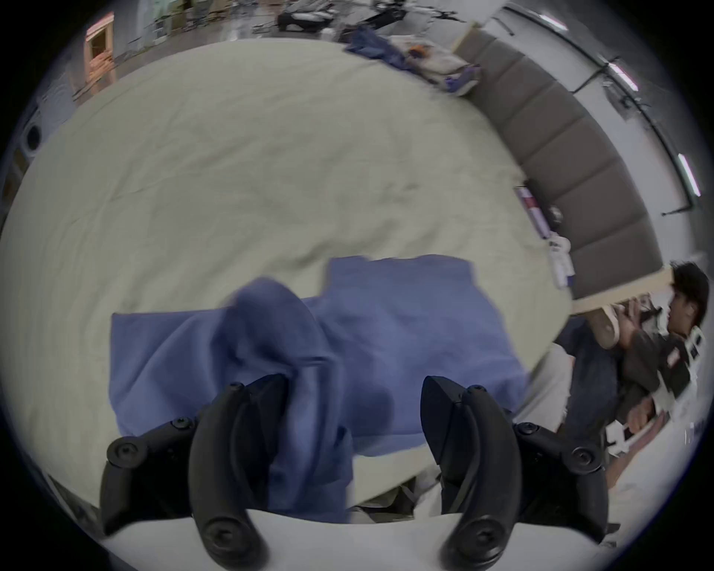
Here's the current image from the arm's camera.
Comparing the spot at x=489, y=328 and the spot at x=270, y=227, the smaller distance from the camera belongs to the spot at x=270, y=227.
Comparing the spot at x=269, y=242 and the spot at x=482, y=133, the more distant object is the spot at x=482, y=133.
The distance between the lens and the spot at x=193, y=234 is 14.7 cm.
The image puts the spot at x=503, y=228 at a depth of 31.8 cm.
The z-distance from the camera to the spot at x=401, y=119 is 30.2 cm.
